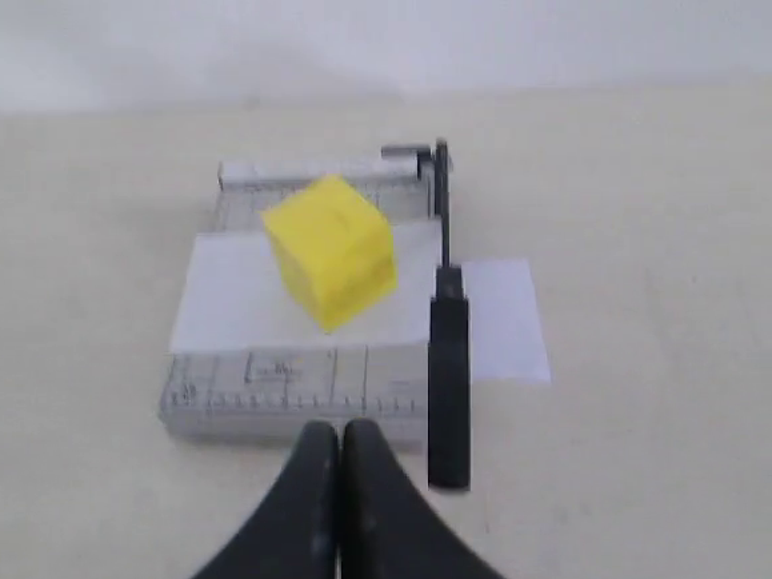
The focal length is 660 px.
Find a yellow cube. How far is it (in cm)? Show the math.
Position in the image: (328, 234)
Edges: (296, 193), (370, 304)
Size in the image = √((370 - 296)² + (304 - 193)²) = 133 px
True size ≈ 8.8 cm
Depth = focal length × true size / size in the image = 660 × 8.8 / 133 = 43.7 cm
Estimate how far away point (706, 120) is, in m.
0.562
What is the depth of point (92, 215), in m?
0.606
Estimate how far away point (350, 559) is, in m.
0.097
